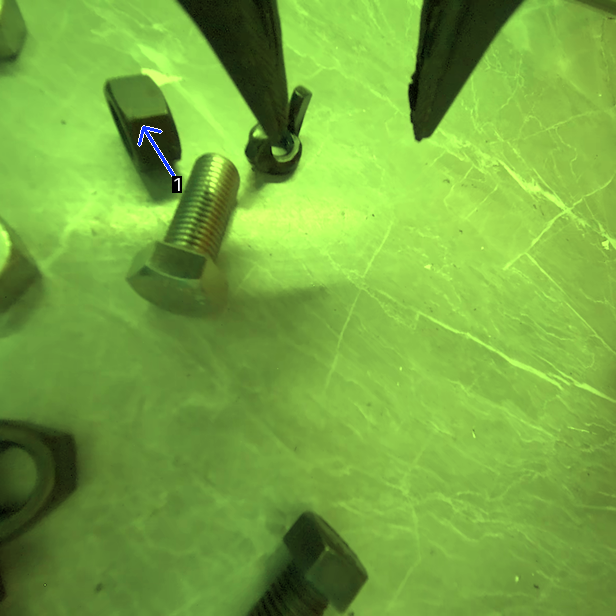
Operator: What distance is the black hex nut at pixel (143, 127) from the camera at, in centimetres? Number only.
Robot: 10
